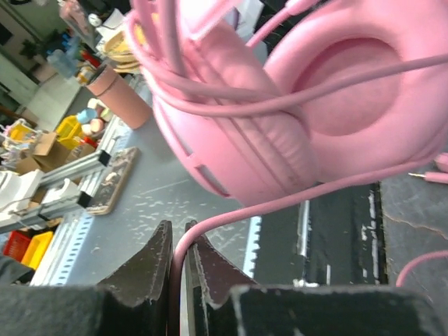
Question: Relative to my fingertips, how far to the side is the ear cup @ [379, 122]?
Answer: 4.0 inches right

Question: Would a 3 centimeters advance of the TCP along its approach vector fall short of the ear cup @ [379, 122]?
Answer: yes

